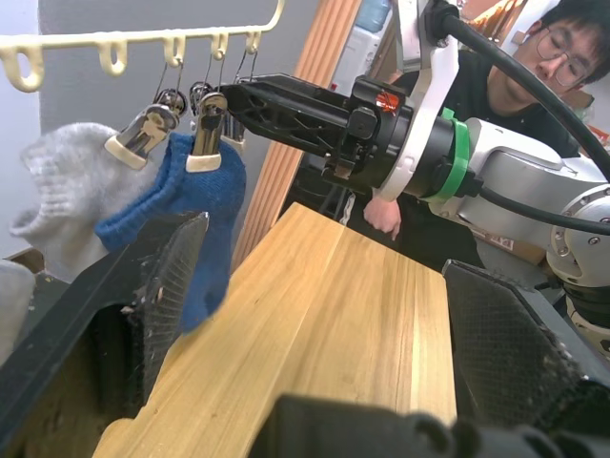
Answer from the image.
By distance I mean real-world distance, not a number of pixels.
Euclidean pixel (125, 148)–pixel (146, 233)	4.6 in.
pixel (125, 148) distance to camera	7.0 in.
distance pixel (602, 251) to pixel (518, 367)	7.0 in.
depth reading for pixel (602, 251)	7.9 in.
distance from pixel (134, 150) to pixel (242, 322)	10.7 in.
farther from lens, pixel (242, 322) or pixel (518, 367)	Pixel (242, 322).
pixel (134, 150) range from camera	7.0 in.
viewer distance to pixel (523, 160)	7.8 in.
